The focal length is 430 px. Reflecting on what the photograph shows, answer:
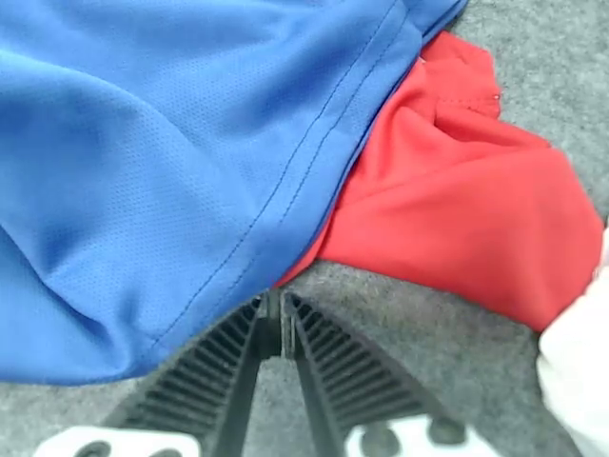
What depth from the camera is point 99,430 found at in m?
0.07

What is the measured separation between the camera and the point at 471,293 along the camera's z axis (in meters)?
0.14

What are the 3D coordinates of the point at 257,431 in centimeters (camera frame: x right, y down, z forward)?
(-1.4, 6.4, 13.8)

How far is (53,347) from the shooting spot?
0.12 metres

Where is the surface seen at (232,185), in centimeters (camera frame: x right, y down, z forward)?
(-2.2, -1.4, 13.8)

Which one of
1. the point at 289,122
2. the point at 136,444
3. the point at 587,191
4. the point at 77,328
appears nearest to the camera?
the point at 136,444

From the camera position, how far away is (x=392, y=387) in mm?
86

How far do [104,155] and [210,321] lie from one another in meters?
0.06

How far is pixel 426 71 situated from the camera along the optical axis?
0.539 ft

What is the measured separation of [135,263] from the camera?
0.14 m

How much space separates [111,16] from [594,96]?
0.20 meters

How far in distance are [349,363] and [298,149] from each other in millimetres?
76

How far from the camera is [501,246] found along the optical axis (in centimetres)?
13.9

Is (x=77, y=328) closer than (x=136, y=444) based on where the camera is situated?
No

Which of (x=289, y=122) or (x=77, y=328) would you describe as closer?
(x=77, y=328)

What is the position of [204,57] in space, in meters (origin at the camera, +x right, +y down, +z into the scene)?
(-0.034, -0.060, 0.151)

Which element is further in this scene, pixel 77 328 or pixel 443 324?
pixel 443 324

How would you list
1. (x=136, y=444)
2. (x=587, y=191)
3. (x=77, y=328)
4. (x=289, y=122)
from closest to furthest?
(x=136, y=444) < (x=77, y=328) < (x=289, y=122) < (x=587, y=191)

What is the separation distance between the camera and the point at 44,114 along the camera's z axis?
0.12 m

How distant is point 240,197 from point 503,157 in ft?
0.28

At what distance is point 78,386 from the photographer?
127mm

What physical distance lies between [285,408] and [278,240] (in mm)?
56

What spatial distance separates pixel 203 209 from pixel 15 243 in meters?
0.06
